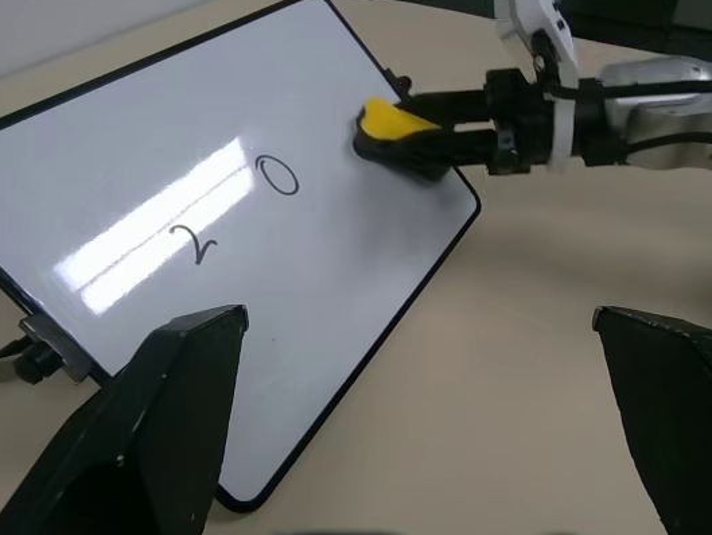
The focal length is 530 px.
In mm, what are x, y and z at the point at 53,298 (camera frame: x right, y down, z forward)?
(-134, 14, 240)

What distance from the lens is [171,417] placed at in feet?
0.23

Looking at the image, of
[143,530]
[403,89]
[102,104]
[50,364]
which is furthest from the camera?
[403,89]

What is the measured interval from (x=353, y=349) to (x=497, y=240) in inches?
6.36

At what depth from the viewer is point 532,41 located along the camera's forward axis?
28.7 centimetres

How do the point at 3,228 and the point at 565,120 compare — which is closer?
the point at 3,228

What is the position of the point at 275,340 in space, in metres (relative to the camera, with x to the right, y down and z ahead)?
(-0.044, 0.040, 0.293)

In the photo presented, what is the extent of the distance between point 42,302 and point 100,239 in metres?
0.04

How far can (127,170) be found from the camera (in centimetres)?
27.8

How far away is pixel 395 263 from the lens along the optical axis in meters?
0.36

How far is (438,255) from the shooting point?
386mm

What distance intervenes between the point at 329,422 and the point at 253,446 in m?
0.04

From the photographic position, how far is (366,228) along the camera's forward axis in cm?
35.7

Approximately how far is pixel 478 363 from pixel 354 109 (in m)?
0.20

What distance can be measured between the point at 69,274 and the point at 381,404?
0.570ft

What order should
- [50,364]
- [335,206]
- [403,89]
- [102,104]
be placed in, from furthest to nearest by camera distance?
[403,89] → [335,206] → [102,104] → [50,364]

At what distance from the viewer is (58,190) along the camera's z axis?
0.841 feet

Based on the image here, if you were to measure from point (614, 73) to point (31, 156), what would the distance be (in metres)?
0.32

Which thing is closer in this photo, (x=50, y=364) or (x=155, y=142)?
(x=50, y=364)

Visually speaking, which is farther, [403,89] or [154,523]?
[403,89]

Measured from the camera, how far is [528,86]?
31.5cm

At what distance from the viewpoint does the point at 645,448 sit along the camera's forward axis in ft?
0.27

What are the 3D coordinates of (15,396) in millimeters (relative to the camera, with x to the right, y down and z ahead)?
(-196, 75, 308)
